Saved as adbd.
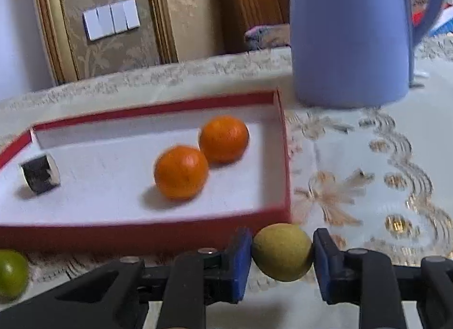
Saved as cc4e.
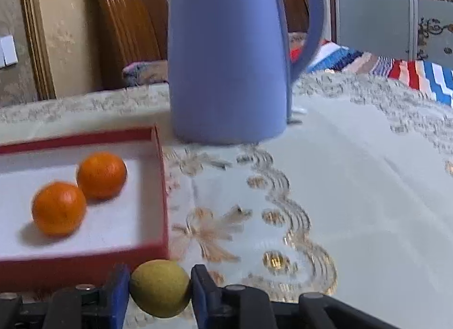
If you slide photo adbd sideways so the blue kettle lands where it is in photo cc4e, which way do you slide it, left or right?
Left
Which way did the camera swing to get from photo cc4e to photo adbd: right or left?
Left
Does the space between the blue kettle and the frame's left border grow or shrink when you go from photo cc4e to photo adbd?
Grow
